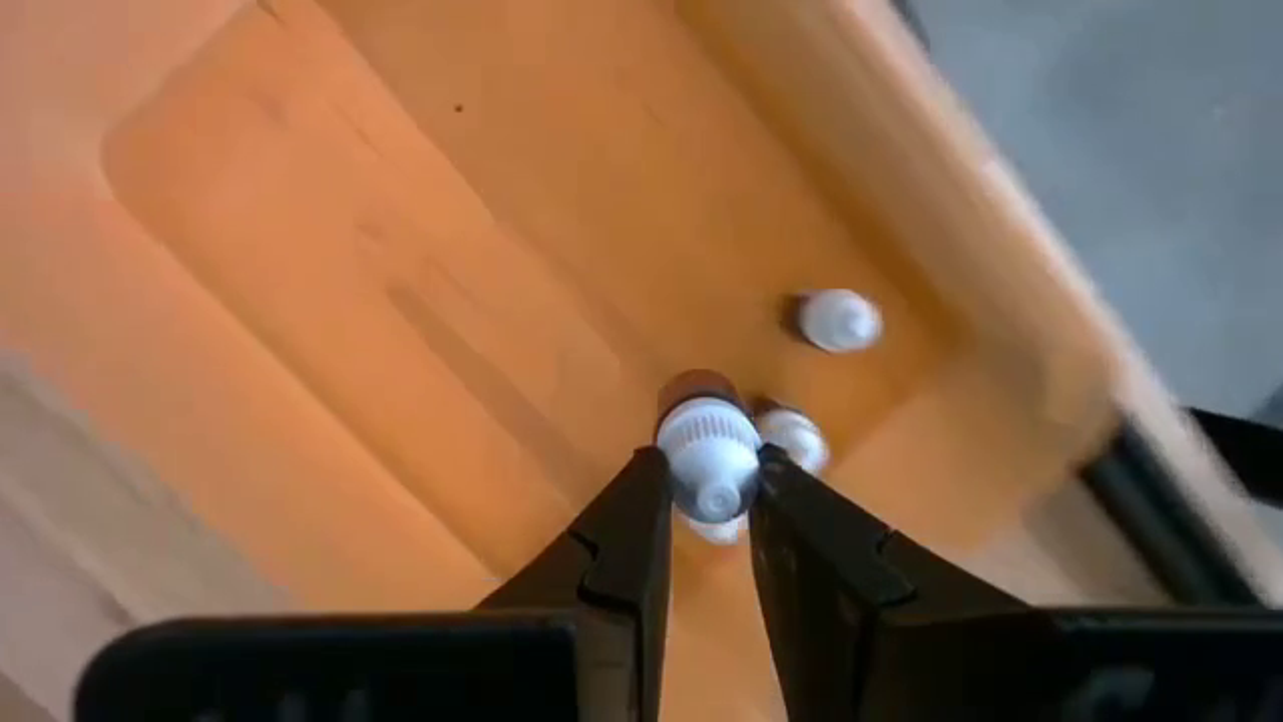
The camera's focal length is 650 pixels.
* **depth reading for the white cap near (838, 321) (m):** 0.176
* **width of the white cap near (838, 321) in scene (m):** 0.017
